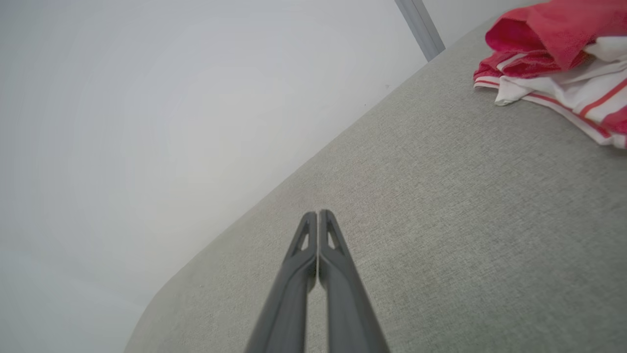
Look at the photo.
Input: I'd like the distance from the camera to the spot at [253, 60]. (Unit: millimetres)
Output: approx. 538 mm
Input: How far is the spot at [544, 199] from me, looking through this camera? (Unit: millimetres)
Output: approx. 150 mm
Input: between the spot at [551, 24] and the spot at [263, 76] which is further from camera
Output: the spot at [263, 76]
Input: I need to know: is the spot at [184, 239] over 300 mm from the camera? Yes or no?
Output: yes
Input: The spot at [209, 183] — depth? (Unit: millimetres)
Output: approx. 657 mm
Input: what depth is the spot at [76, 68] at
(Unit: millimetres)
Output: approx. 481 mm
